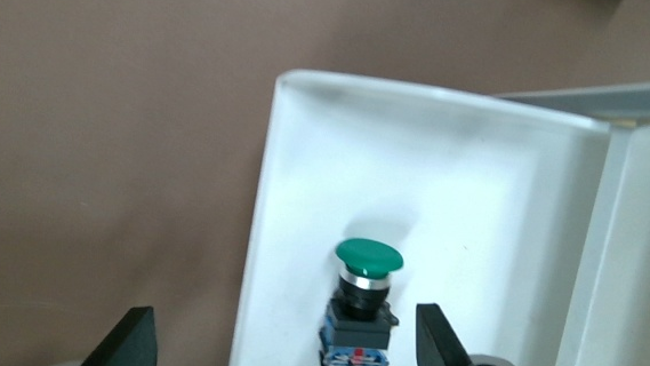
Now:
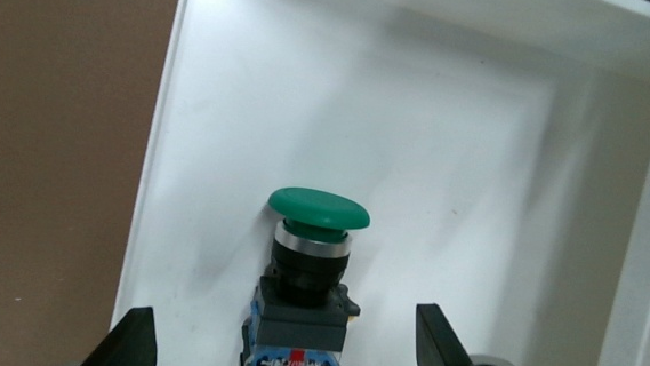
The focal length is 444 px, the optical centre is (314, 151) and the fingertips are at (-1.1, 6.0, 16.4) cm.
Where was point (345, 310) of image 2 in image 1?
[389, 322]
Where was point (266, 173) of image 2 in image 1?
[332, 230]
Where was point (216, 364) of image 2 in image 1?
[302, 357]
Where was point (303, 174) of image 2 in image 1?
[357, 229]
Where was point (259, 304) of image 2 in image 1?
[332, 319]
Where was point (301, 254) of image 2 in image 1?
[358, 287]
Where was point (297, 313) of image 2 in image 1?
[357, 325]
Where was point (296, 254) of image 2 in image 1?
[355, 287]
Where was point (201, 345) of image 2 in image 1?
[292, 345]
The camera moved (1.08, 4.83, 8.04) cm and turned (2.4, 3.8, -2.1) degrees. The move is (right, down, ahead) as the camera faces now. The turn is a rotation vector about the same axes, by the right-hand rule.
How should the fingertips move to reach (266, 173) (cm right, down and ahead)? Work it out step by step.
In image 1: (332, 230)
Lens distortion: small
Corrected for the turn = (332, 230) rotated by (-2.4, -3.8, 2.1) degrees = (299, 249)
Shift in y = 249 − 173 = 76 px
Pixels from centre = 249 − 151 = 98 px
Depth = (focal length × move down − pixels from centre × move ahead) / shift = (444 × 4.83 − 98 × 8.04) / 76 = (2144.52 − 787.92) / 76 = 1356.6 / 76 = 17.8 cm
Right of the camera = (x − centre x) × depth / focal length = (266 − 314) × 17.8 / 444 = -1.9 cm
Down from the camera = (y − centre y) × depth / focal length = (173 − 151) × 17.8 / 444 = 0.9 cm
Offset = (right, down, depth) − fingertips = (-1.9, 0.9, 17.8) − (-1.1, 6.0, 16.4) = (-0.8, -5.1, 1.4) cm
Between the fingers? no
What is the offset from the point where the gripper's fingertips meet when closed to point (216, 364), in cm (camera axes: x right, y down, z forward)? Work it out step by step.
In image 1: (302, 357)
Lens distortion: small
Corrected for the turn = (302, 357) rotated by (-2.4, -3.8, 2.1) degrees = (264, 380)
Shift in x = 264 − 216 = 48 px
Pixels from centre = 264 − 314 = -50 px
Depth = (focal length × move right − pixels from centre × move ahead) / shift = (444 × 1.08 − (-50) × 8.04) / 48 = (479.52 − (-402)) / 48 = 881.52 / 48 = 18.4 cm
Right of the camera = (x − centre x) × depth / focal length = (216 − 314) × 18.4 / 444 = -4.1 cm
Down from the camera = (y − centre y) × depth / focal length = (364 − 151) × 18.4 / 444 = 8.8 cm
Offset = (right, down, depth) − fingertips = (-4.1, 8.8, 18.4) − (-1.1, 6.0, 16.4) = (-3.0, 2.8, 2.0) cm
Between the fingers? no
